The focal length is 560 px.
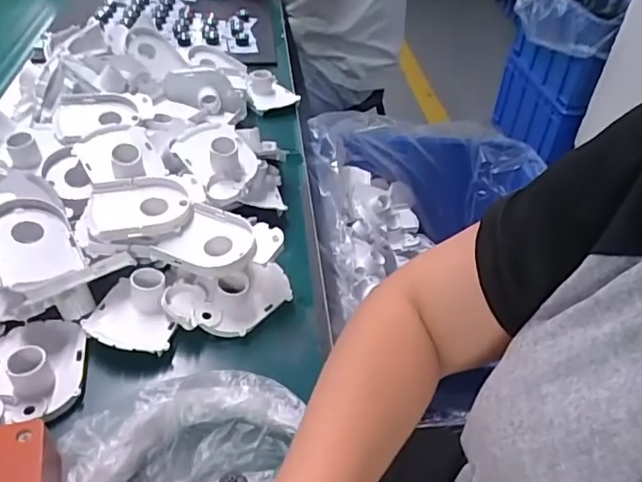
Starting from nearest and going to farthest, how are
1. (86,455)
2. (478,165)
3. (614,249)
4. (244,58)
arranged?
(614,249) < (86,455) < (244,58) < (478,165)

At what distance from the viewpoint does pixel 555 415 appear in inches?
9.85

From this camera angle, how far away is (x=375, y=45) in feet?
4.209

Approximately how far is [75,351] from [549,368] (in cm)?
33.9

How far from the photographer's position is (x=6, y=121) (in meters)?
0.593

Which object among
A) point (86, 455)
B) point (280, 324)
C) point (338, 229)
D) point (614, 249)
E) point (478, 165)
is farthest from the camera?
point (478, 165)

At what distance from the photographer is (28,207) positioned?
0.467m

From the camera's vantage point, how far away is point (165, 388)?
373mm

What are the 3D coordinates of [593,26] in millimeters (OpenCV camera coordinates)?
(691, -538, 1469)

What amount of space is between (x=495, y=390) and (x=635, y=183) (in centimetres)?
12.1

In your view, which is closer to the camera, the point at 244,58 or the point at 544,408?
the point at 544,408

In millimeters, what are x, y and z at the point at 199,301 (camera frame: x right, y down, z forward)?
(-100, 51, 460)

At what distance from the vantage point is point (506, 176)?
0.962 meters

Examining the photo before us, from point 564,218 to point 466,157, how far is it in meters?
0.780

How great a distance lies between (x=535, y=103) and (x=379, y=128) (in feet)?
3.023

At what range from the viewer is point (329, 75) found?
4.188 feet

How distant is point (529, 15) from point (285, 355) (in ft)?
5.108

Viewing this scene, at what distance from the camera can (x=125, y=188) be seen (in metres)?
0.495

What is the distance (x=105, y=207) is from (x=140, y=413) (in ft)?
0.643

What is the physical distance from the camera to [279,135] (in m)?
0.696

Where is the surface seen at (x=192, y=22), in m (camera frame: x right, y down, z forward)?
(-0.212, -0.357, 0.949)

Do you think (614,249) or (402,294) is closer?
(614,249)
